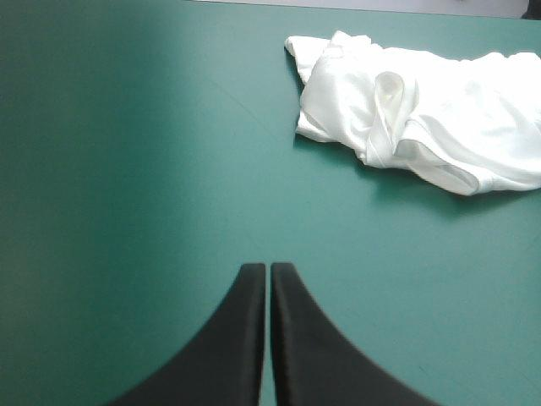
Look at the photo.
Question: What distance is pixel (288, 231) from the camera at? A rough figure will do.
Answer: Around 0.36 metres

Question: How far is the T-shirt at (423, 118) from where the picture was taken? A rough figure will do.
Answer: Around 0.40 metres

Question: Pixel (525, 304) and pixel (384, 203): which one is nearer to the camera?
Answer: Pixel (525, 304)

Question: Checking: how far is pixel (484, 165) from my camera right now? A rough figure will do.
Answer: Around 0.41 metres

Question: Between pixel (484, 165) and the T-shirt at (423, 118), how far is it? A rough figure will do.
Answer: Around 0.08 metres

